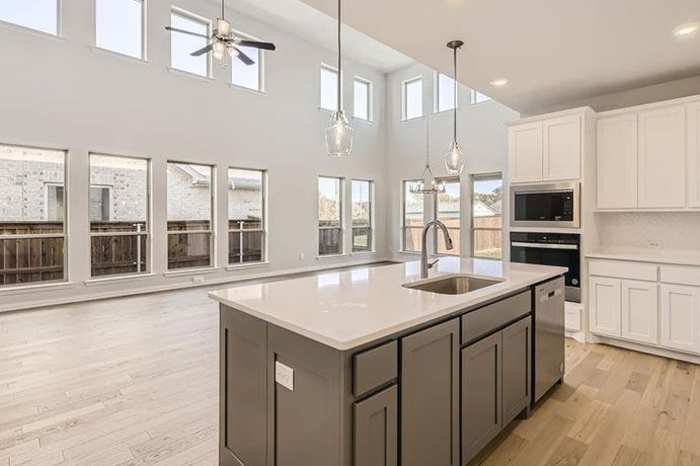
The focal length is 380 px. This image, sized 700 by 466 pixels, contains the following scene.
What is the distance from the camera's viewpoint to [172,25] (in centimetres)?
642

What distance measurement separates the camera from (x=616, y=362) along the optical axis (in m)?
3.27

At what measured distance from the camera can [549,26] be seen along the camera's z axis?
101 inches

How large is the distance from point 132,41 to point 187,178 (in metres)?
2.26

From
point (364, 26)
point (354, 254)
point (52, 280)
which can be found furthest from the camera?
point (354, 254)

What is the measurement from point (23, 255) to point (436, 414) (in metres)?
6.05

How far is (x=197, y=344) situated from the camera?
3919 mm

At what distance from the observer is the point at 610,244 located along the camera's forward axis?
13.1 ft

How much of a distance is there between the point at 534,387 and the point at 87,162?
627 cm

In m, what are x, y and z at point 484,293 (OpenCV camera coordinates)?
(0.72, 0.31, 1.95)

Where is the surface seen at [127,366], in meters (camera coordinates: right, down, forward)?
(-1.86, 1.12, 3.44)

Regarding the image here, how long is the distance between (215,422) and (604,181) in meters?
4.11

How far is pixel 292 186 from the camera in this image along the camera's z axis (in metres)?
7.87

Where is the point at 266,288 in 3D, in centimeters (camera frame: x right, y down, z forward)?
(-45, 30, 216)

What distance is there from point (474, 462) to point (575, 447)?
63 centimetres

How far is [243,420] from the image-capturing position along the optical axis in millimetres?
1875

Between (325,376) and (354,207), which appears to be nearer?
(325,376)

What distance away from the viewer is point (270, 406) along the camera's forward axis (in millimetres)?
1666

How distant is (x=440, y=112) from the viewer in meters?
8.12

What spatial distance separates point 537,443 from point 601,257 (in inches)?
86.0

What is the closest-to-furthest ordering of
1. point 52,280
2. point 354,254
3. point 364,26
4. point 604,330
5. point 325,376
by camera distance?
point 325,376
point 364,26
point 604,330
point 52,280
point 354,254

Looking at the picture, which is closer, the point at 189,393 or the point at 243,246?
the point at 189,393

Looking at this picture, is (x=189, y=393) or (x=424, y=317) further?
(x=189, y=393)
